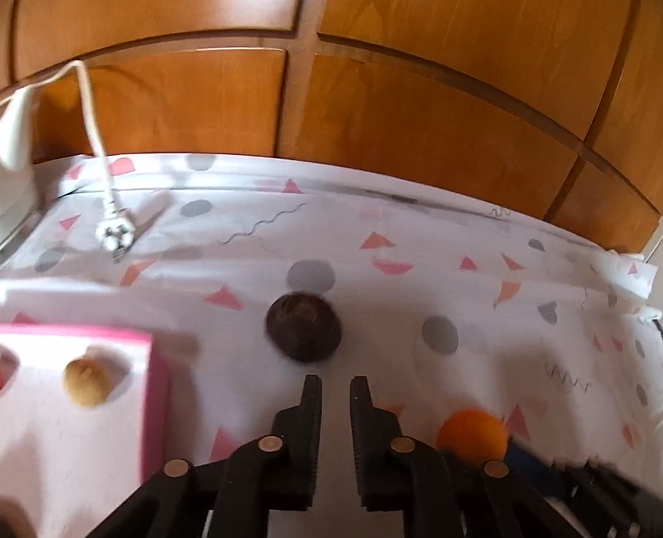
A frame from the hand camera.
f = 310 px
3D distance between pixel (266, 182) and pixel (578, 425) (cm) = 36.3
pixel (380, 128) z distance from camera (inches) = 11.8
